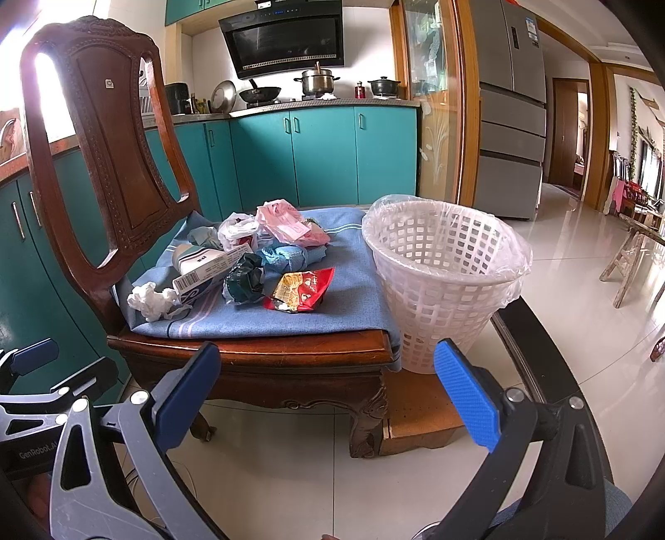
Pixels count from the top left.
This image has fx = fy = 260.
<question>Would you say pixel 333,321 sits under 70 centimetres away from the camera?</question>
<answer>yes</answer>
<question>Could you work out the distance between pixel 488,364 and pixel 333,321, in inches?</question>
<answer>26.3 inches</answer>
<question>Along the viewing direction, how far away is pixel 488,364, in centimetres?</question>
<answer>65.6 centimetres</answer>
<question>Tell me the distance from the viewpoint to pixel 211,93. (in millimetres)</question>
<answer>1633 millimetres</answer>
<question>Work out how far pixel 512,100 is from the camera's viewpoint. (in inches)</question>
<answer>43.7 inches</answer>
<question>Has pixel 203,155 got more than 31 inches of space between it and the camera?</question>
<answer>yes</answer>
